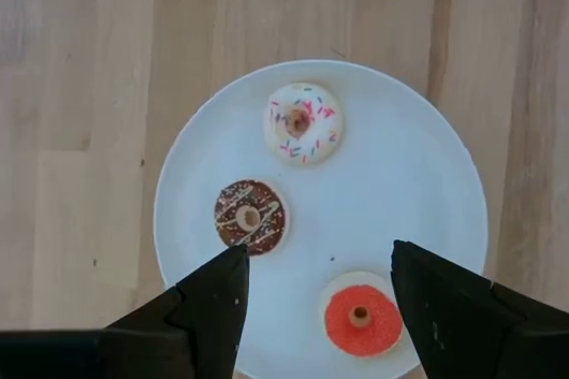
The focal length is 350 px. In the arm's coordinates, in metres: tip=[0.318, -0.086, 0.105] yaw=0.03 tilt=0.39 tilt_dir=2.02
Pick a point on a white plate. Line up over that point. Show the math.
White plate: at (443, 187)
Where the gripper would land: (332, 220)
Error right in the picture ≈ 0.067 m
Error up in the picture ≈ 0.021 m
Picture right, in the arm's axes = (cos(yaw), sin(yaw)) = (cos(0.03), sin(0.03)) = (1.000, 0.030)
Picture up, in the arm's axes = (-sin(yaw), cos(yaw)) = (-0.030, 1.000)
Move = error right × picture right + error up × picture up = 0.067 × (1.000, 0.030) + 0.021 × (-0.030, 1.000) = (0.066, 0.023) m
Goal = tip + move = (0.318, -0.086) + (0.066, 0.023) = (0.384, -0.063) m
Distance to move = √(0.066² + 0.023²) = 0.070 m
Lined up before the move (within 0.02 m)? 0.070 ≥ 0.02, so no
